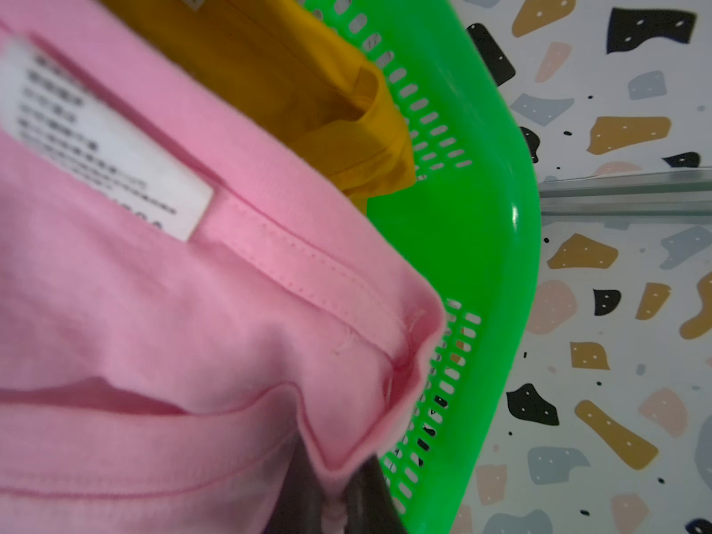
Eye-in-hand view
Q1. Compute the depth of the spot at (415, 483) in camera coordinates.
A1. around 15.5 centimeters

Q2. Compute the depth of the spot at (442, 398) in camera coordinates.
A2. around 16.2 centimeters

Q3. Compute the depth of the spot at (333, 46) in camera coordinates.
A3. around 10.3 centimeters

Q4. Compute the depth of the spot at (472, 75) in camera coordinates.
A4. around 11.5 centimeters

